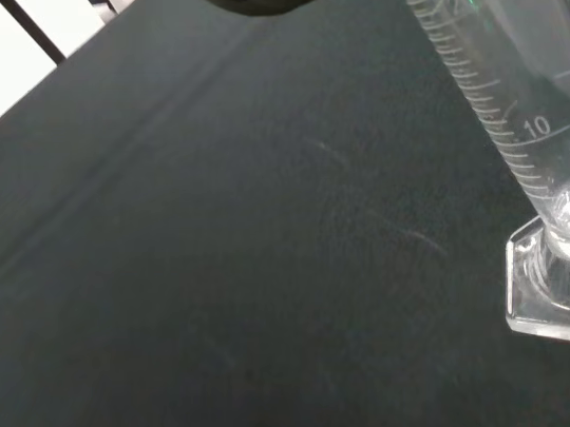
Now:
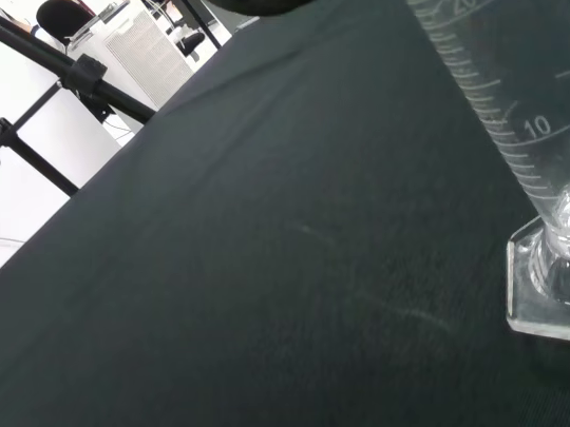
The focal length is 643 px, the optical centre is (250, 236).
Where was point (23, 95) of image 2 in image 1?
out of view
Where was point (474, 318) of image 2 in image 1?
[464, 247]
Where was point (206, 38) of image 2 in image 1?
out of view
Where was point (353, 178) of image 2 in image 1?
[367, 105]
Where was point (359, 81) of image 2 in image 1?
[375, 4]
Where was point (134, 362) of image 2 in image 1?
[160, 239]
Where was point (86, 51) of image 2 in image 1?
out of view
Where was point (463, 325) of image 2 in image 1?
[455, 250]
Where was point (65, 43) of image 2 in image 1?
out of view
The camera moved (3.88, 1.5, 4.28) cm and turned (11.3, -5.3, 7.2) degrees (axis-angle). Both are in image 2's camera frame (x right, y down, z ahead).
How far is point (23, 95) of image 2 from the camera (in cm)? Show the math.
In image 1: out of view, so can't triangulate
Depth ~ 224.1 cm
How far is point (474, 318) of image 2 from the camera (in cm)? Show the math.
In image 1: (464, 247)
Lens distortion: small
Corrected for the turn = (464, 247) rotated by (-11.3, 5.3, -7.2) degrees = (545, 346)
Disparity in x = 545 - 474 = 71 px
Pixels from centre = 545 - 250 = 295 px
Depth = (focal length * move right - pixels from centre * move ahead) / disparity = (643 * 3.88 - 295 * 4.28) / 71 = (2494.84 - 1262.6) / 71 = 1232.24 / 71 = 17.4 cm
